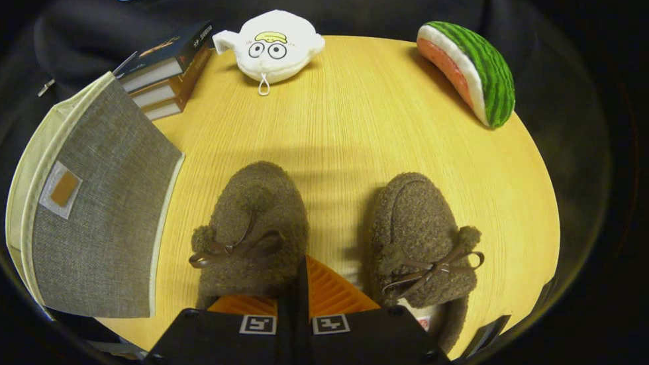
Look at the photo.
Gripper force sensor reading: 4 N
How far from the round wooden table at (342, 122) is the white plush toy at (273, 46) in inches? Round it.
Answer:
7 in
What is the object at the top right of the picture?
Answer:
It is a plush toy that looks like a slice of watermelon.
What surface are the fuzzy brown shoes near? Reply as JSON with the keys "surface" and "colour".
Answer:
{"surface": "wooden tabletop", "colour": "light yellow-brown"}
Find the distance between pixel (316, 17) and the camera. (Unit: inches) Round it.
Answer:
19 in
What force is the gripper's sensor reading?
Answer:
The gripper's force sensor reads 4 N.
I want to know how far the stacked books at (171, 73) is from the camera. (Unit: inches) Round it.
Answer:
9 in
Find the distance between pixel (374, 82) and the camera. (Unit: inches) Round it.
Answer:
13 in
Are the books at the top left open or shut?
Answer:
The books are shut.
